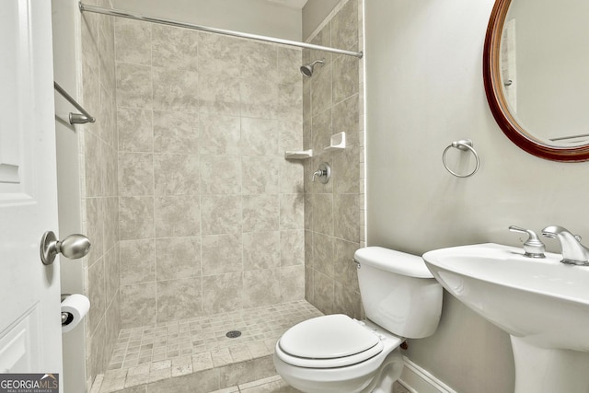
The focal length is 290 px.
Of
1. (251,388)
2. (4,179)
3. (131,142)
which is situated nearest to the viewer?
(4,179)

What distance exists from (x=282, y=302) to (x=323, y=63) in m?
1.90

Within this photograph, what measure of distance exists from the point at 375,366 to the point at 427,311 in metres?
0.31

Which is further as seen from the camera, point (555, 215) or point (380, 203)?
point (380, 203)

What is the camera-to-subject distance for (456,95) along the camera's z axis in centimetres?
121

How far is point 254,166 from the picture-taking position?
2.37 metres

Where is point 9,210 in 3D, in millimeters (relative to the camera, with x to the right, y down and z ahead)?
(-393, 19, 404)

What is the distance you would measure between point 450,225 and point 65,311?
1354 millimetres

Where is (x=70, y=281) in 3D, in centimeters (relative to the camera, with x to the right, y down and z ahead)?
(-94, 36, 123)

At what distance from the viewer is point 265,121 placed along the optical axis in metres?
2.40

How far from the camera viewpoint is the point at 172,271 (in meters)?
2.16

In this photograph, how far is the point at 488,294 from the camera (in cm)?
72

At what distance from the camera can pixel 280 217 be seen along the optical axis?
8.09 feet

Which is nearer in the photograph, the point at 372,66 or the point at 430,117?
the point at 430,117

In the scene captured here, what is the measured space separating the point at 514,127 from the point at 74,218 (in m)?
1.73

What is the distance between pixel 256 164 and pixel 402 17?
1.40 m

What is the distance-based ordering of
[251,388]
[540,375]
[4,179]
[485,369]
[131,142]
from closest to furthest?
1. [4,179]
2. [540,375]
3. [485,369]
4. [251,388]
5. [131,142]

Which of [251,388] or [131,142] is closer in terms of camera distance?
[251,388]

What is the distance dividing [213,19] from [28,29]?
210 centimetres

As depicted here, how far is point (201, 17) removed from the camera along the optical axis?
7.32 feet

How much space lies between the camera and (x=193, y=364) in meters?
1.59

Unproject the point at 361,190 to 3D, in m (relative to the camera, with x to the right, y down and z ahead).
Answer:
(0.40, -0.04, 1.77)

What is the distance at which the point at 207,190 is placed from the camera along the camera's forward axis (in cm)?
224
